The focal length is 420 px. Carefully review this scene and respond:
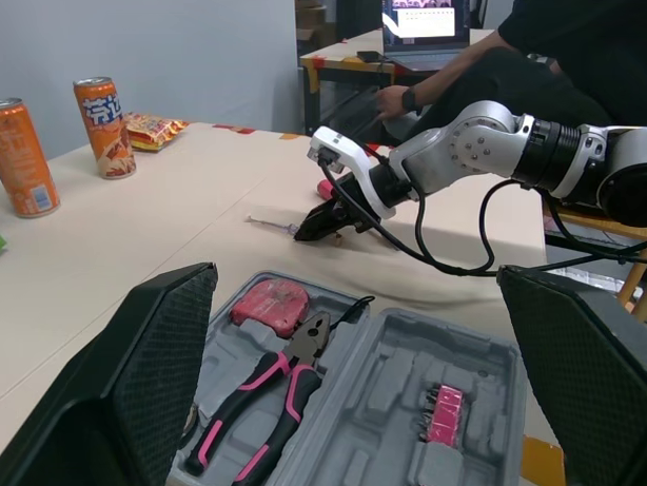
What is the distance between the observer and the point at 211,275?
0.330ft

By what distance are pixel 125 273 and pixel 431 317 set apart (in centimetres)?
31.2

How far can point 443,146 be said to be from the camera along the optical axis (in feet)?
1.221

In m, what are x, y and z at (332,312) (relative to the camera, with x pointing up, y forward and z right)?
(-0.064, 0.378, 0.009)

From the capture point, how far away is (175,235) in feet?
1.624

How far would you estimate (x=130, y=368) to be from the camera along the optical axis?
2.40 inches

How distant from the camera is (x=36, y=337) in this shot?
35.5 centimetres

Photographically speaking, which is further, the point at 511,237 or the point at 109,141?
the point at 109,141

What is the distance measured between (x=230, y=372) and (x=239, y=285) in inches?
4.57

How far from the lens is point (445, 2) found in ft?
4.265

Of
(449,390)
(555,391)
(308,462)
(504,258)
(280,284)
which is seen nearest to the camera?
(555,391)

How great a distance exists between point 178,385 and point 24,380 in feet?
1.068

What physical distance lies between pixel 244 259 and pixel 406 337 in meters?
0.197

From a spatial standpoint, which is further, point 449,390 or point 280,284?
point 280,284

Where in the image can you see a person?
[509, 38]

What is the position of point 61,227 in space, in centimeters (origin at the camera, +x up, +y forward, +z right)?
(2.0, 51.2, -32.8)

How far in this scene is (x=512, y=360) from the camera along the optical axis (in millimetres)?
329

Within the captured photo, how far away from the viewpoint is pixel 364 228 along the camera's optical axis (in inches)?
18.43
